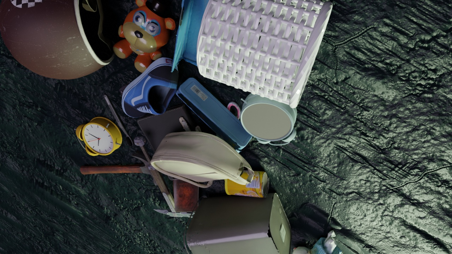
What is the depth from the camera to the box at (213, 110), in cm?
77.0
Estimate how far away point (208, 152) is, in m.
0.724
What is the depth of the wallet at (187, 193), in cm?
91.9
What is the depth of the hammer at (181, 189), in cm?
93.4
